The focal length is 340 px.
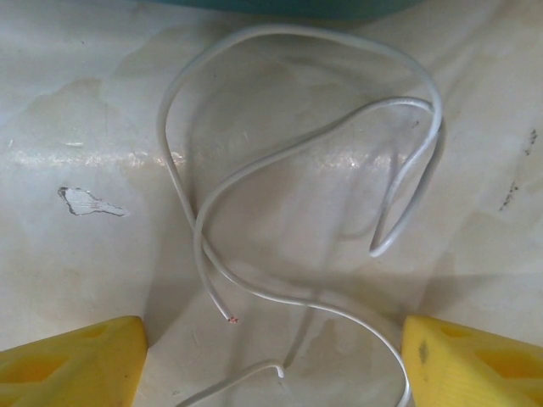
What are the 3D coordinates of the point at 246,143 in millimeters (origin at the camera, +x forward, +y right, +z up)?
(85, -6, 16)

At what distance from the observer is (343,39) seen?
8.1 cm

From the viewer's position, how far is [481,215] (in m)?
0.091

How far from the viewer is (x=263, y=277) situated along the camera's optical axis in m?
0.091

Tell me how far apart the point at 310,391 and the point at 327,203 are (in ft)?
0.185

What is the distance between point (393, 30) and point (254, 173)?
0.049 metres

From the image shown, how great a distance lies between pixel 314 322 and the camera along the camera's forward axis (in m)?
0.094

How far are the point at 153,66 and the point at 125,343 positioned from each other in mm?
68

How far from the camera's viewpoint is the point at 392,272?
0.092 m

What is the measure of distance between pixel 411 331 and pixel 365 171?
44 mm

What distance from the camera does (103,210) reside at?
86mm

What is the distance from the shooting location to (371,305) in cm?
9.4

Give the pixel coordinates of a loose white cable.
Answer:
(289, 150)

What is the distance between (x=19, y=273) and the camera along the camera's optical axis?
8.9cm

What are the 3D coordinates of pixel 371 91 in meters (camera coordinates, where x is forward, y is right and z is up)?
(0.084, 0.025, 0.029)
